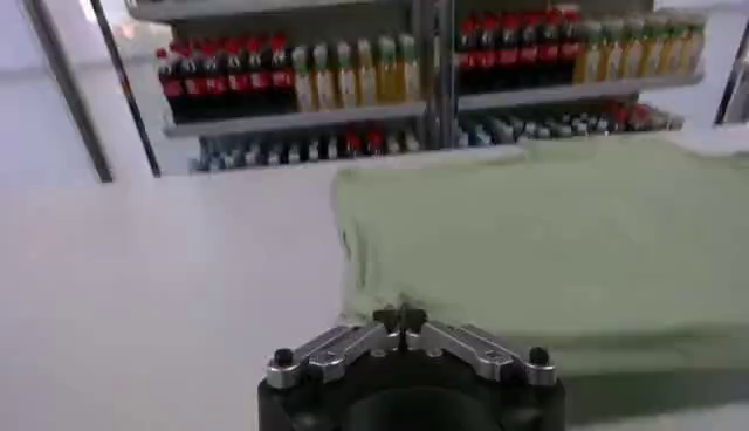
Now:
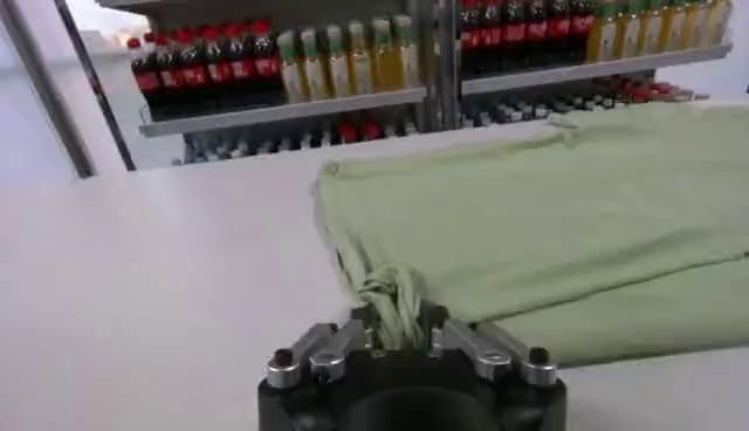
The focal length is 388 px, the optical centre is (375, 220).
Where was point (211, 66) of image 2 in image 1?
[231, 76]
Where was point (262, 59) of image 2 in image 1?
[278, 71]
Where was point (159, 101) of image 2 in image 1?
[182, 107]
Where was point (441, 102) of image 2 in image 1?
[440, 116]
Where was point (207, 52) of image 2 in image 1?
[228, 63]
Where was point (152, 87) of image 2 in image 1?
[176, 94]
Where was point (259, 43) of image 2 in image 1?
[275, 57]
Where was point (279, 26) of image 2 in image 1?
[293, 41]
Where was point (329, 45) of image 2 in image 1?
[339, 60]
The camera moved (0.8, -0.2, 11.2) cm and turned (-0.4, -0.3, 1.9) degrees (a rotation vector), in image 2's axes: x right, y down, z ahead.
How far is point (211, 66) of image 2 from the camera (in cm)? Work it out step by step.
Match in image 1: (231, 76)
Lens distortion: small
Without the rotation = (231, 76) rotated by (0.4, 0.3, -1.9) degrees = (228, 78)
Shift in x = 228 − 211 = 17 px
Pixels from centre = 228 − 375 = -147 px
Depth = (focal length × move right − pixels from centre × move ahead) ÷ shift = (388 × 0.8 − (-147) × 11.2) ÷ 17 = (310.4 − (-1646.4)) ÷ 17 = 1956.8 ÷ 17 = 115.1 cm
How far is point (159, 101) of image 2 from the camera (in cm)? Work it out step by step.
Match in image 1: (182, 107)
Lens distortion: small
Without the rotation = (182, 107) rotated by (0.4, 0.3, -1.9) degrees = (180, 111)
Shift in x = 180 − 159 = 21 px
Pixels from centre = 180 − 375 = -195 px
Depth = (focal length × move right − pixels from centre × move ahead) ÷ shift = (388 × 0.8 − (-195) × 11.2) ÷ 21 = (310.4 − (-2184)) ÷ 21 = 2494.4 ÷ 21 = 118.8 cm
